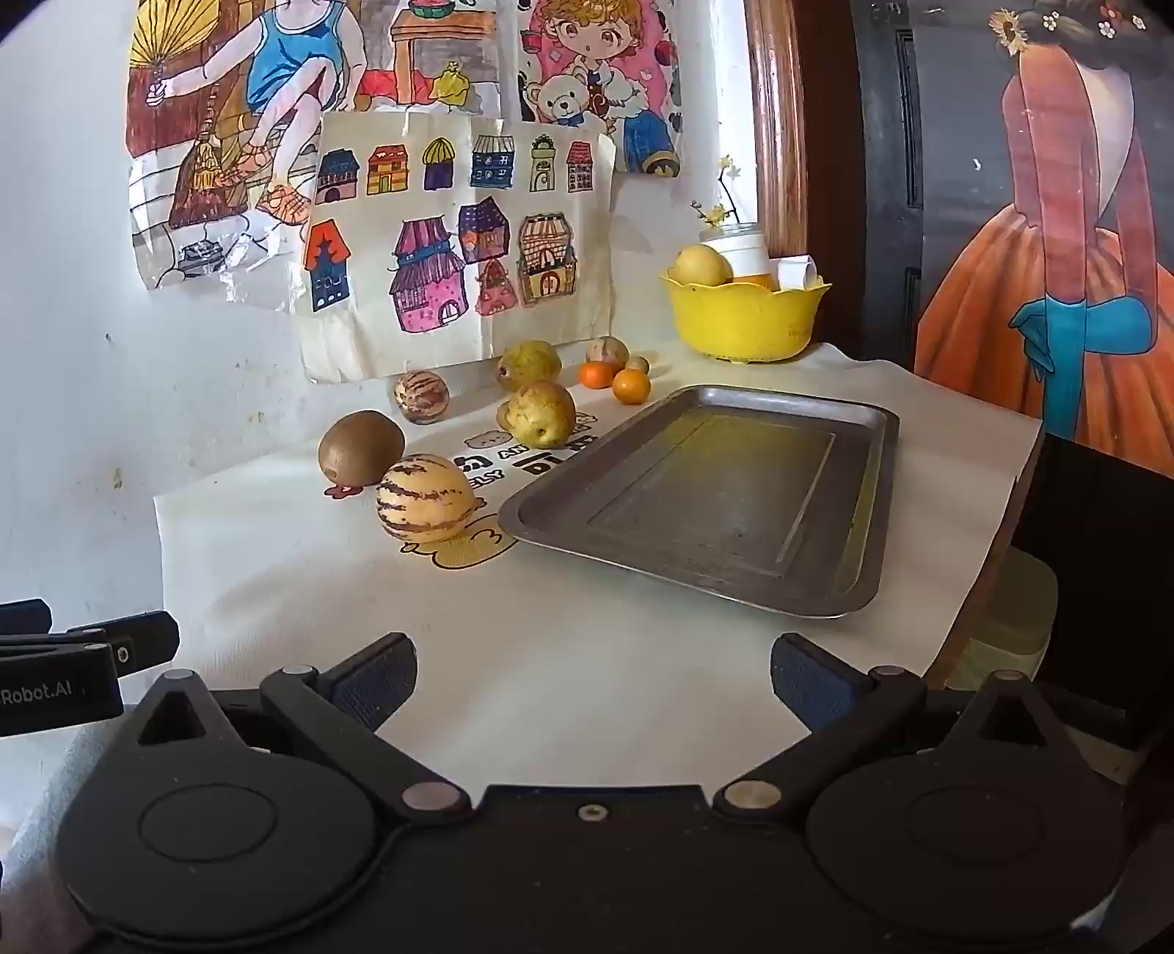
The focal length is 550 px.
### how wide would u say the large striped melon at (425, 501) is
The width of the large striped melon at (425, 501) is 5.3 centimeters.

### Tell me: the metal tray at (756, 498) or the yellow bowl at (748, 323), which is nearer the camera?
Of the metal tray at (756, 498) and the yellow bowl at (748, 323), nearest the camera position is the metal tray.

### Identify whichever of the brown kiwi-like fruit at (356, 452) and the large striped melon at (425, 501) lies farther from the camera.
Of the brown kiwi-like fruit at (356, 452) and the large striped melon at (425, 501), the one with the larger depth is the brown kiwi-like fruit.

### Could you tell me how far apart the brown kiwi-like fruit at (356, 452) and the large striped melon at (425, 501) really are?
The straight-line distance between the brown kiwi-like fruit at (356, 452) and the large striped melon at (425, 501) is 11.5 centimeters.

